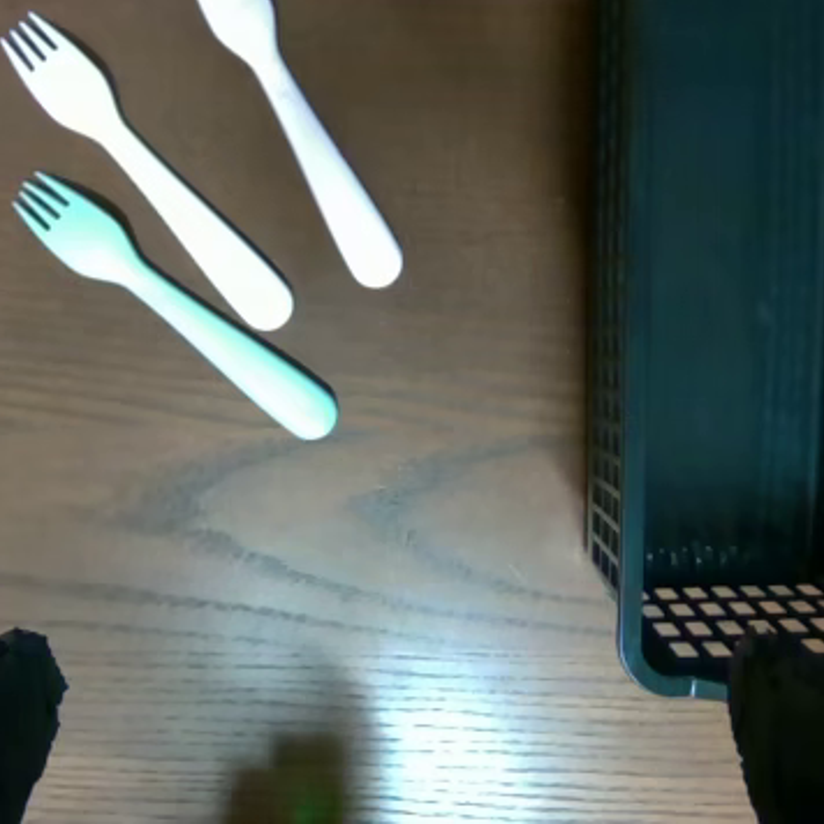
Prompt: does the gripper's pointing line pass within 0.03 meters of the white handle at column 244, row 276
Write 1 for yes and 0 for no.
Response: 0

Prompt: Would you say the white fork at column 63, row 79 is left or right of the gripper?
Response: Left

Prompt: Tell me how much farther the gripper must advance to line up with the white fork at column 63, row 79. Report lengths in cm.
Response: Approx. 25.4 centimeters

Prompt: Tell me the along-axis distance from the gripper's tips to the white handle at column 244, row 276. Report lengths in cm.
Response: Approx. 22.9 centimeters

